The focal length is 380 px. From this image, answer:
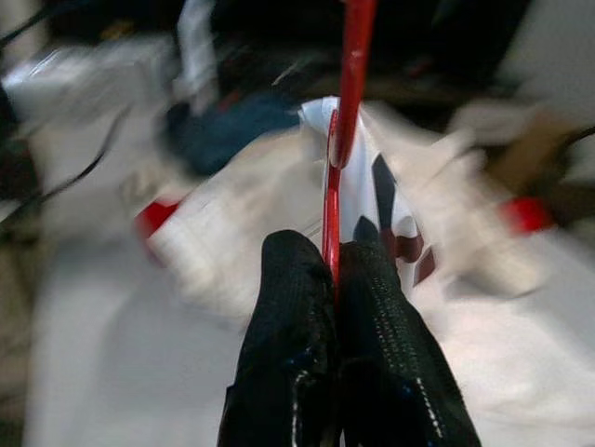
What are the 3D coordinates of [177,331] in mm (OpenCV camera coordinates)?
(-99, 94, 318)

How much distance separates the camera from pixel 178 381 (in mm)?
286

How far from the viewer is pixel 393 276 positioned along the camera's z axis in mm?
73

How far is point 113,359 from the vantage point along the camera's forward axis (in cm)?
29.0

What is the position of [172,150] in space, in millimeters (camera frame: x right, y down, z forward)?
(-170, -96, 528)

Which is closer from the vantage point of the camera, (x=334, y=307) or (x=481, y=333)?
(x=334, y=307)

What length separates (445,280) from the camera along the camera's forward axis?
0.392 m

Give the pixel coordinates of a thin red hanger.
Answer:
(352, 84)

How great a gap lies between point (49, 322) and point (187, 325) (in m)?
0.107

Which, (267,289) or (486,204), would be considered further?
(486,204)

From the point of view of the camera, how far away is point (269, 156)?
0.343 metres

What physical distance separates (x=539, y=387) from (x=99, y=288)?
402mm

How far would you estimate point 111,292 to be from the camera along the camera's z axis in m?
0.337

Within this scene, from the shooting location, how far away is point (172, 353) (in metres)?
0.302

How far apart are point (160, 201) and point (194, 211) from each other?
12.1cm

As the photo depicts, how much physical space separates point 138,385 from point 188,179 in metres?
0.259

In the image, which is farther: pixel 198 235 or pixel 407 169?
pixel 407 169

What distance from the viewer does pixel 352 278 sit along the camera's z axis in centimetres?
7.4
